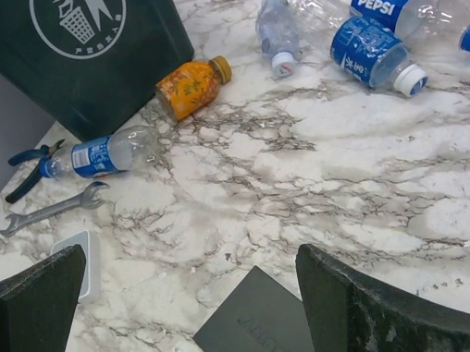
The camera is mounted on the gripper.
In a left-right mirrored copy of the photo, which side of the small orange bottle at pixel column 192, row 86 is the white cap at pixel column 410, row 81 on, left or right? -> Left
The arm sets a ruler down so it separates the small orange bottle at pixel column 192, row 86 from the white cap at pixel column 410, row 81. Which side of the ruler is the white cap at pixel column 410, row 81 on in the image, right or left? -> Right
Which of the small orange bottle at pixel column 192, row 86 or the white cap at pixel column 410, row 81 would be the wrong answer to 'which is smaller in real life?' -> The small orange bottle
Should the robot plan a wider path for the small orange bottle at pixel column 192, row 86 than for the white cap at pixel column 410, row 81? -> Yes
